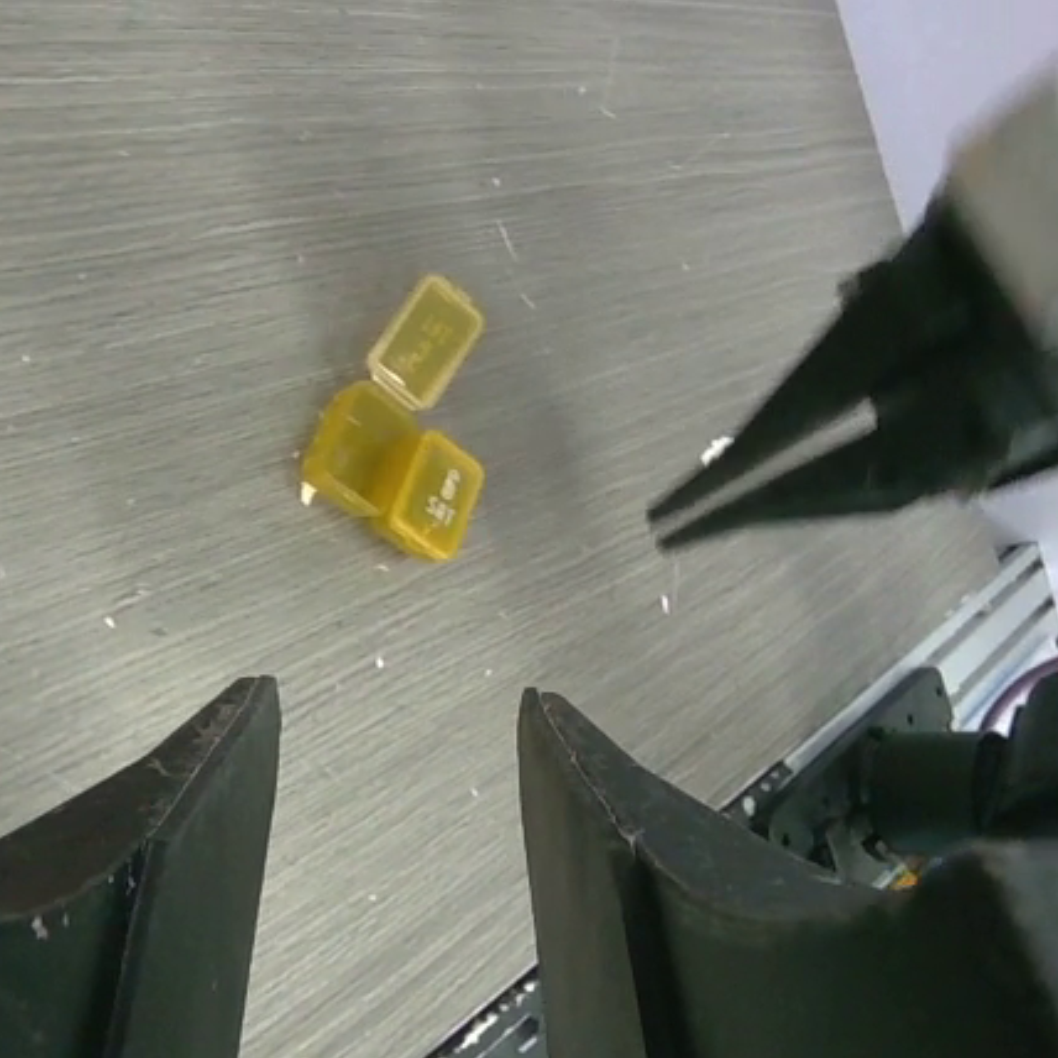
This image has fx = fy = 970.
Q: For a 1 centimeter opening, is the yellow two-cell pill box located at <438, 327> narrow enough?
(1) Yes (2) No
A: (2)
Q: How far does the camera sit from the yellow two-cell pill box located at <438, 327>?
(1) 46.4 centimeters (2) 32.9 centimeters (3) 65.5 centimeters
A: (2)
